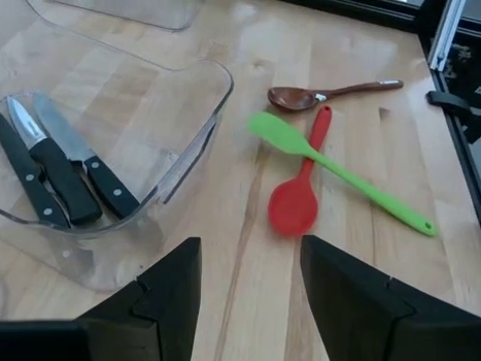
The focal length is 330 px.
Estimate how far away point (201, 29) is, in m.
0.47
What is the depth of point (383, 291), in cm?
6.8
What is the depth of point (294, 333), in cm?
22.6
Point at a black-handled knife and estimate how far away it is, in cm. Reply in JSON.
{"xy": [28, 171], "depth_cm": 26.8}
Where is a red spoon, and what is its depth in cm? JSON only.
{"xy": [294, 202], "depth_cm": 28.3}
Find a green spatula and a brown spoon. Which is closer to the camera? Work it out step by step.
Green spatula: at (269, 127), depth ≈ 32.6 cm
Brown spoon: at (291, 98), depth ≈ 37.8 cm
Comparison: 32.6 < 37.8
Answer: green spatula
